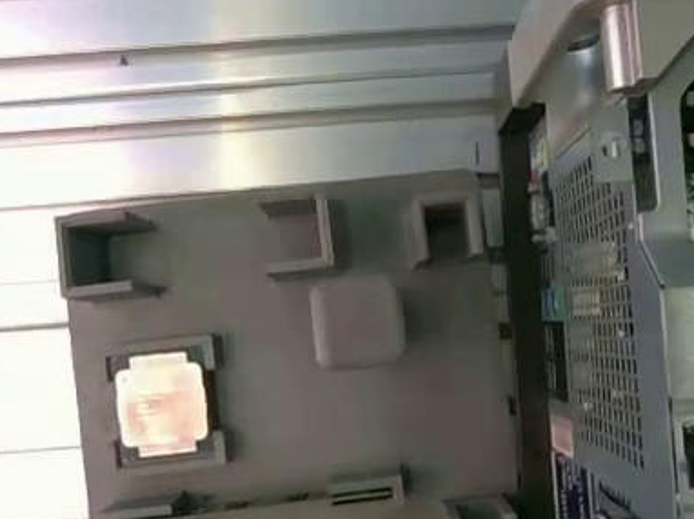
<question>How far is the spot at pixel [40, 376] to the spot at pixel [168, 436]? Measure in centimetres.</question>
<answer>approximately 8.0 cm</answer>
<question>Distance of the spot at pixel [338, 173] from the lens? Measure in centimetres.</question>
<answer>approximately 38.1 cm</answer>
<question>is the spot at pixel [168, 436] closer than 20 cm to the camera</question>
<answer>nope</answer>
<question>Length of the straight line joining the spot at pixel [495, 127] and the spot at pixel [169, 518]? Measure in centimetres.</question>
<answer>approximately 25.5 cm</answer>
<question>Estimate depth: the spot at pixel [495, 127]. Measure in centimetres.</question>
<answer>approximately 38.0 cm</answer>
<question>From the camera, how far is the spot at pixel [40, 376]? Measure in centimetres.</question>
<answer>approximately 37.8 cm</answer>
